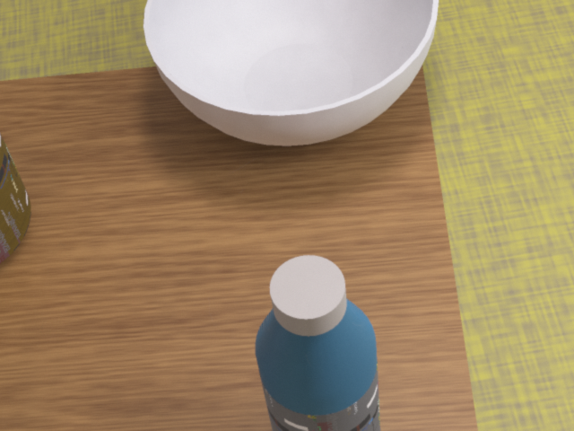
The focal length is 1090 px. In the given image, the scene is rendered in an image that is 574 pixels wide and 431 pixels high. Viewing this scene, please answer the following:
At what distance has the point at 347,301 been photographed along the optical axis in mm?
458

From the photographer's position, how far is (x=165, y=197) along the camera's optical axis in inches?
25.97

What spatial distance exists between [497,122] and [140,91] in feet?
0.754

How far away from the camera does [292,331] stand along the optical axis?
43.6cm

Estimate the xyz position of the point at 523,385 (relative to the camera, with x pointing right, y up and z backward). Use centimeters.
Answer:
(12.1, -8.7, -56.5)

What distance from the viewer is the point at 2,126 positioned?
0.707 metres

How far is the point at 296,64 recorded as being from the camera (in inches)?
27.97

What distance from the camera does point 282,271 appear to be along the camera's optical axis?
17.28 inches

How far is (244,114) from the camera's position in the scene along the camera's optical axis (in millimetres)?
601

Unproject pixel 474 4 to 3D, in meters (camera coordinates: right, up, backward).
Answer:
(0.125, 0.141, -0.735)

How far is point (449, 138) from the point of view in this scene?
667mm

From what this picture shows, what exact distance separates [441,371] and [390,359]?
0.089 ft

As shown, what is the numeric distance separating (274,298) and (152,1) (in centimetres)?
29.1

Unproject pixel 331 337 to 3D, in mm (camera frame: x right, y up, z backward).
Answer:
(18, -49, -441)

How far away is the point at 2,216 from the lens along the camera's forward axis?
0.615 metres
